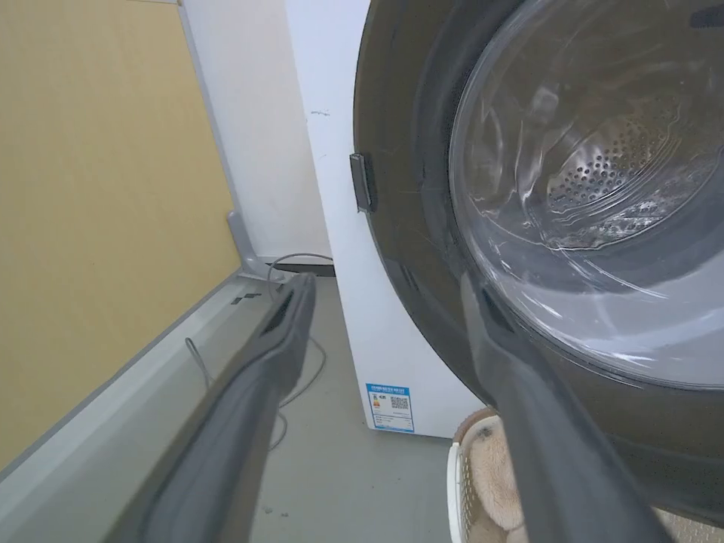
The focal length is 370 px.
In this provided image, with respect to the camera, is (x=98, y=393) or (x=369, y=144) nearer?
(x=369, y=144)

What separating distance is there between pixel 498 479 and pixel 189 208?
0.907 metres

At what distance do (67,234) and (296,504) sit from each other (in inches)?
24.74

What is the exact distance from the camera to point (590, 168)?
37.4 cm

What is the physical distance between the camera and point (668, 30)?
0.279 metres

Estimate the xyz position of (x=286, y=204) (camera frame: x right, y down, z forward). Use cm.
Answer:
(-22.5, -19.9, 111.9)

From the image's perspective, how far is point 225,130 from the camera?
104.0 cm

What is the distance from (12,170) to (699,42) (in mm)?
924

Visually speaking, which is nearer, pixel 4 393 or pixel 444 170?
pixel 444 170

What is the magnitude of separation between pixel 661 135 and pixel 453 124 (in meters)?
0.218

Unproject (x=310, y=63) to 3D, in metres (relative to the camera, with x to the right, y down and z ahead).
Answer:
(-0.050, -0.202, 0.356)

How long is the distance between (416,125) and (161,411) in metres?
0.801

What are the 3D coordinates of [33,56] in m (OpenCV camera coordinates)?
(-0.546, -0.356, 0.619)

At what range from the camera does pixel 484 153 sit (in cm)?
37.6

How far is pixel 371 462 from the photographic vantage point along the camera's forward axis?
62.5cm

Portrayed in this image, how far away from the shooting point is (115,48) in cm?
74.5

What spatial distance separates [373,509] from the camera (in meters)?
0.559

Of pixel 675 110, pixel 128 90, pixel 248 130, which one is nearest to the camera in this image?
pixel 675 110

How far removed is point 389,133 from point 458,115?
70 mm

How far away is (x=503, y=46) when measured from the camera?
310mm

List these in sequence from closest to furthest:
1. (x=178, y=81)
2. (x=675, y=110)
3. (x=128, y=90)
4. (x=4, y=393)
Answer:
1. (x=675, y=110)
2. (x=4, y=393)
3. (x=128, y=90)
4. (x=178, y=81)

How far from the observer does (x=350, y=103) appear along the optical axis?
1.197 ft

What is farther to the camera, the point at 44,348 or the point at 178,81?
the point at 178,81
